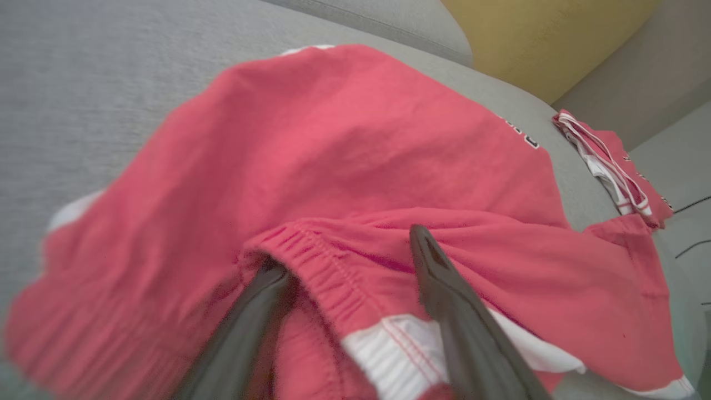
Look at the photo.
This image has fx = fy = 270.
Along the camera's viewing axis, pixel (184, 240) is 3.2 in out.
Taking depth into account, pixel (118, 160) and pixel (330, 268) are 3.4 in apart.
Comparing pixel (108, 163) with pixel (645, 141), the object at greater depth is pixel (645, 141).
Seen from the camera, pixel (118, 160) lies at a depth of 3.7 in.
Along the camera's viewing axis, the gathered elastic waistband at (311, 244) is 3.5 in out.
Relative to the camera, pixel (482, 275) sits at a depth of 4.8 in.
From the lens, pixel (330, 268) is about 3.4 in away.
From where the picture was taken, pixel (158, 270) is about 2.9 in away.
